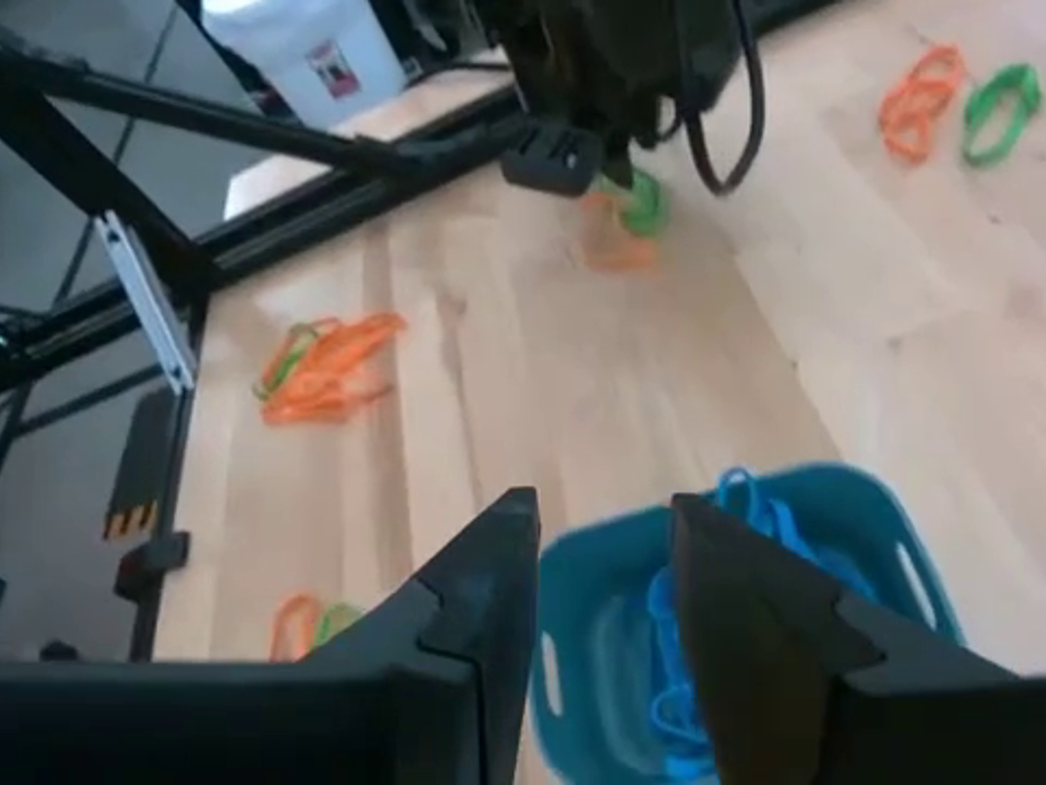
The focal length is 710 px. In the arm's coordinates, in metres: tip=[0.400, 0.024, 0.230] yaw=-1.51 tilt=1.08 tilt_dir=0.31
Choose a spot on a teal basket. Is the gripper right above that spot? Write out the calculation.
Teal basket: pixel (600, 563)
Spot straight below the gripper: (809, 776)
Gap right in the image ≈ -0.067 m
Gap up in the image ≈ 0.084 m
Image right, in the arm's axes = (cos(yaw), sin(yaw)) = (cos(-1.51), sin(-1.51)) = (0.061, -0.998)
Image up, in the arm's axes = (-sin(yaw), cos(yaw)) = (0.998, 0.061)
Move = gap right × image right + gap up × image up = -0.067 × (0.061, -0.998) + 0.084 × (0.998, 0.061) = (0.080, 0.072) m
New position = tip + move = (0.400, 0.024) + (0.080, 0.072) = (0.480, 0.096) m
Distance to move = √(0.080² + 0.072²) = 0.108 m
Lined up (within 0.02 m)? 0.108 ≥ 0.02, so no
